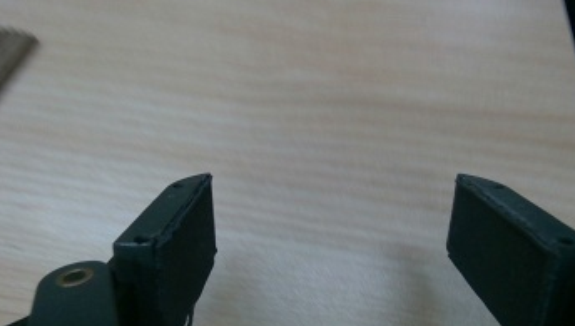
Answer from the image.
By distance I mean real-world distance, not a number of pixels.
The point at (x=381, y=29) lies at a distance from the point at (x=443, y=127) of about 7 cm.
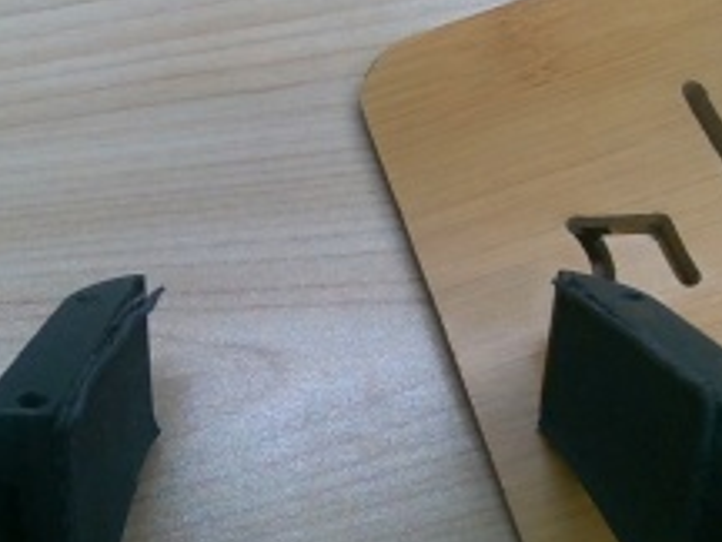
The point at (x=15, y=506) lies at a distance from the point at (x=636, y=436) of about 6 cm.
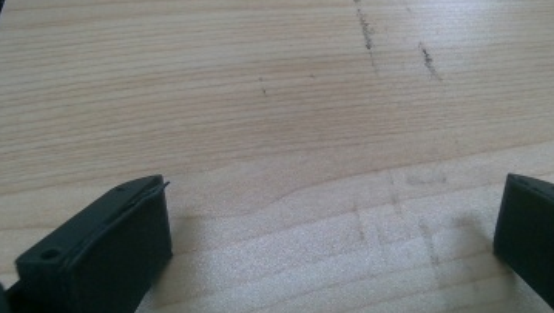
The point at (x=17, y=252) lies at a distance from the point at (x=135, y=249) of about 5 cm.
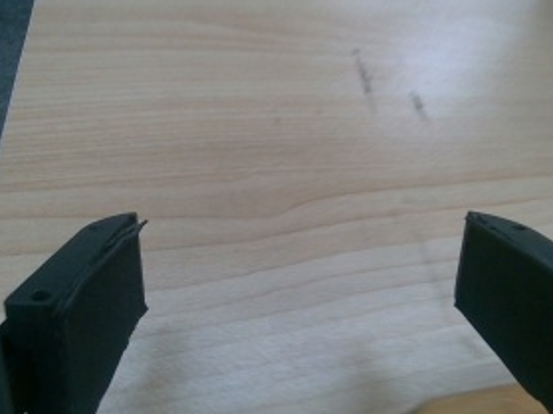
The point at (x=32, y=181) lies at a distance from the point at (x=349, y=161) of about 12 cm.
